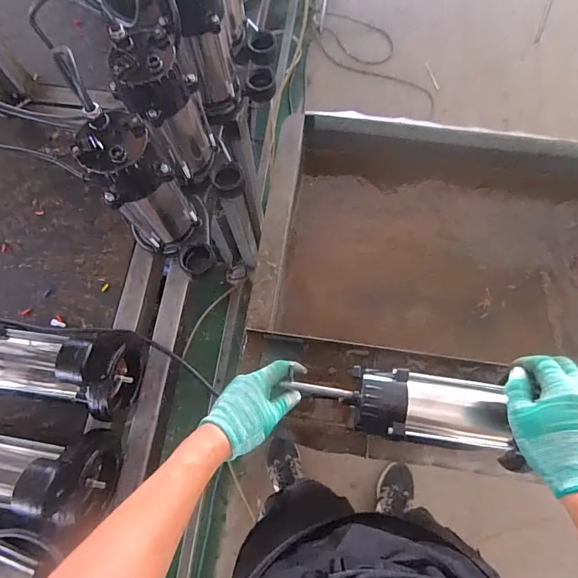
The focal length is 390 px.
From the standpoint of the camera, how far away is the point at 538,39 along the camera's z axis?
5.340 feet

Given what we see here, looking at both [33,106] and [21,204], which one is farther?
[33,106]

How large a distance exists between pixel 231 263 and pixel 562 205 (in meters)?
0.85

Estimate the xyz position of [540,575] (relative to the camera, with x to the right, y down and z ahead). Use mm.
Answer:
(697, 794, 1090)

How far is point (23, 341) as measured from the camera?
1.832 feet

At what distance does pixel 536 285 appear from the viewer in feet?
2.58

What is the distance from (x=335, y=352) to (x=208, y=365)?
2.805 feet

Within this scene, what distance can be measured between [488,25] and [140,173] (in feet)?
6.46

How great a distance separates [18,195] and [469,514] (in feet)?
4.58

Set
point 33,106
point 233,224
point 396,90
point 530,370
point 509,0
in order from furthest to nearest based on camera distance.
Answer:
1. point 509,0
2. point 396,90
3. point 233,224
4. point 33,106
5. point 530,370

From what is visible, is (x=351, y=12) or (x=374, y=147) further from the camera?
(x=351, y=12)

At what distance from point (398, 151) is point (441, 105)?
3.335 feet

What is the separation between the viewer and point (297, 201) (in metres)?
0.77

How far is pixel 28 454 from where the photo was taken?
0.52 meters

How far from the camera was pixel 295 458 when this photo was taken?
123.3 cm

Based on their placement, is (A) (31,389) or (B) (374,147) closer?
(A) (31,389)

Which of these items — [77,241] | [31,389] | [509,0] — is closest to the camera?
[31,389]

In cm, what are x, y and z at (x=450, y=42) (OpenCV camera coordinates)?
(70.3, -107.4, 171.2)

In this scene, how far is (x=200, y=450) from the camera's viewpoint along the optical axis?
1.416ft

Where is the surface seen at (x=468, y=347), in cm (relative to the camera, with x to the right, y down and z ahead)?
(36.3, 11.9, 79.6)

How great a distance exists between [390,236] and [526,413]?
0.46 m

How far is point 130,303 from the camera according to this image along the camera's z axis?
621mm

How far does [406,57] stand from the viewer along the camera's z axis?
168.8cm
